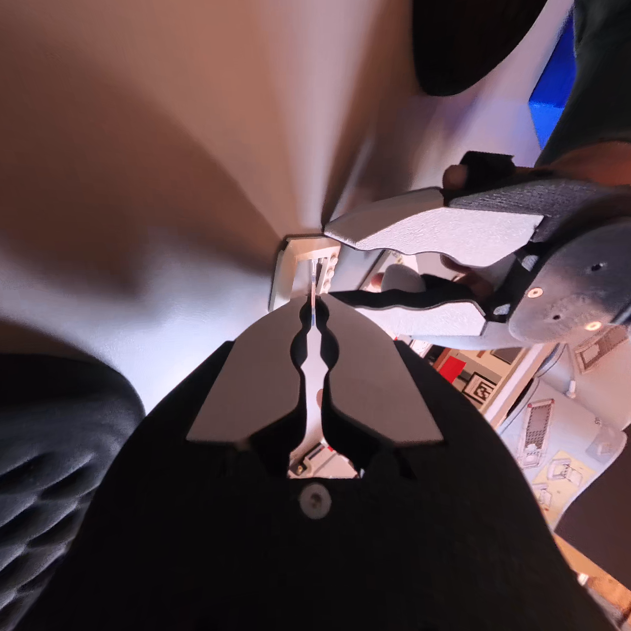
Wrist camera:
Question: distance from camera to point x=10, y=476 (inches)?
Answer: 2.8 in

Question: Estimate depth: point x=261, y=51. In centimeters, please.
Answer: 7.9 cm

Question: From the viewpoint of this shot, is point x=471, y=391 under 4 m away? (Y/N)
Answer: Y

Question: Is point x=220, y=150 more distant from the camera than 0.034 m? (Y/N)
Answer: Y

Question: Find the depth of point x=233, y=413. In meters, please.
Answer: 0.070 m

